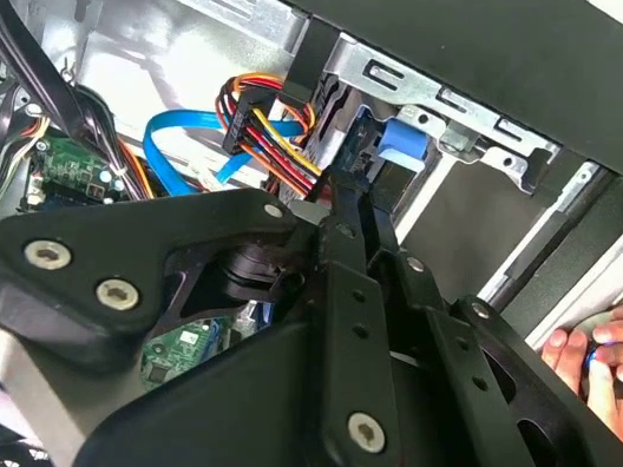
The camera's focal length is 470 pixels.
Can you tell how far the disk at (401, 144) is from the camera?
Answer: ~16.0 centimeters
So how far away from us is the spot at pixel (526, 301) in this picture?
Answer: ~17.8 centimeters
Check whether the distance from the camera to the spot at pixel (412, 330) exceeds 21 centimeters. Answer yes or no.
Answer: no
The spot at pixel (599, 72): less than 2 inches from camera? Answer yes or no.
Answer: no
